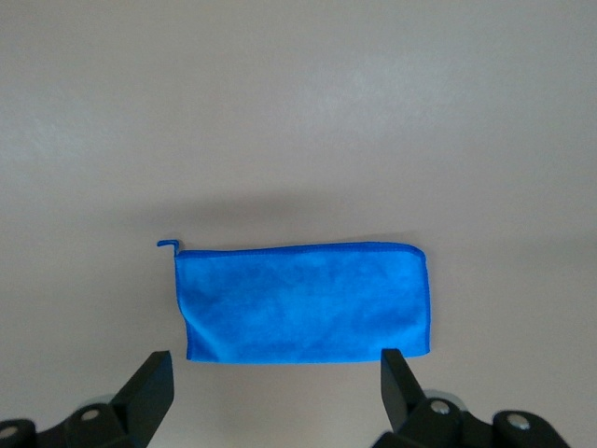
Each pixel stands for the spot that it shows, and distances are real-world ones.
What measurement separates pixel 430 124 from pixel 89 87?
1.207 feet

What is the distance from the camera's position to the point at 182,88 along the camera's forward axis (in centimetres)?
38.2

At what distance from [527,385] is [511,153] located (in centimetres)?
27.8

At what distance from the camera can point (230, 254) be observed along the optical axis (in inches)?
16.33

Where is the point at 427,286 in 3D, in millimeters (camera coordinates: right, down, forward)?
(143, 68, 406)

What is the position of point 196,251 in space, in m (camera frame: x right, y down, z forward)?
(-0.121, 0.030, 0.419)

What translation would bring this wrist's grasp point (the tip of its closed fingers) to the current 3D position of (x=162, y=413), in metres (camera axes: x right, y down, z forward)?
(-0.043, 0.014, -0.024)

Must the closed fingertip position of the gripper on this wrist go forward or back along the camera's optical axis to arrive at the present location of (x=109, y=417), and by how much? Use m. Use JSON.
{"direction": "back", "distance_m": 0.061}

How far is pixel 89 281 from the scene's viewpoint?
435 mm

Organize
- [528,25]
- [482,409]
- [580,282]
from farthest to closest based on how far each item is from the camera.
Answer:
1. [482,409]
2. [580,282]
3. [528,25]

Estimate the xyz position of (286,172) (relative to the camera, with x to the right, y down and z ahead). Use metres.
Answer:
(-0.015, -0.058, 0.394)

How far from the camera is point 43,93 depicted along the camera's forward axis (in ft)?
1.287

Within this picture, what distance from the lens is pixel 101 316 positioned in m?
0.444

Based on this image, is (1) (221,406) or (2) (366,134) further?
(1) (221,406)

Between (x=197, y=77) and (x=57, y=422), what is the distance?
0.482 m

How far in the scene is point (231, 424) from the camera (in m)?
0.465

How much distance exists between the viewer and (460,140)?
0.377m

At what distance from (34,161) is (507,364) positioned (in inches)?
23.64

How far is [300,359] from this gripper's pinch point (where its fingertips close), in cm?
29.3

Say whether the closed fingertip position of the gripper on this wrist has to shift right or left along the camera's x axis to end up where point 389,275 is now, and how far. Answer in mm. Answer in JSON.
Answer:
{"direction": "right", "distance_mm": 111}

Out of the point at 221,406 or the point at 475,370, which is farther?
the point at 221,406

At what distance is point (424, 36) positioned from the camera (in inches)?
14.10

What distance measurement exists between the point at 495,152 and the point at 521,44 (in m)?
0.106

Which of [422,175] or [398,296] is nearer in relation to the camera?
[422,175]

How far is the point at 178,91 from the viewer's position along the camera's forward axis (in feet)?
1.258

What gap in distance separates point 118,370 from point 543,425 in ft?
1.599

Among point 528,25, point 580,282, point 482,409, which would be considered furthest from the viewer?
point 482,409
